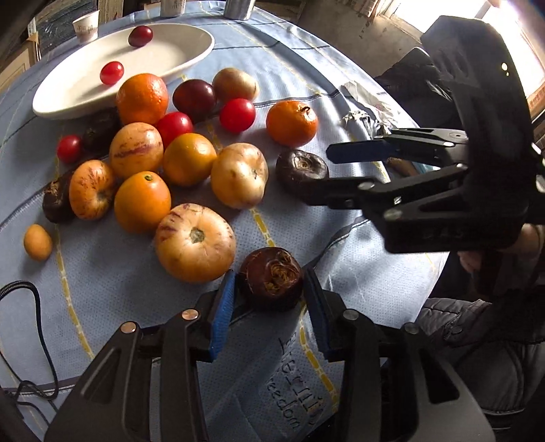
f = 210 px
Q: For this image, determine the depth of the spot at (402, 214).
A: approx. 7.1 cm
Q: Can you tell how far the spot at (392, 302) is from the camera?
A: approx. 14.5 cm
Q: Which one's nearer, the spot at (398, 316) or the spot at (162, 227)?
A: the spot at (162, 227)
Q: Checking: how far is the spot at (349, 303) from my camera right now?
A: approx. 13.9 cm
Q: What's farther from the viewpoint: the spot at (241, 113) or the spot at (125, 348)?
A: the spot at (241, 113)
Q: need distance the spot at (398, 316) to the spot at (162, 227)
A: approx. 18.6 cm
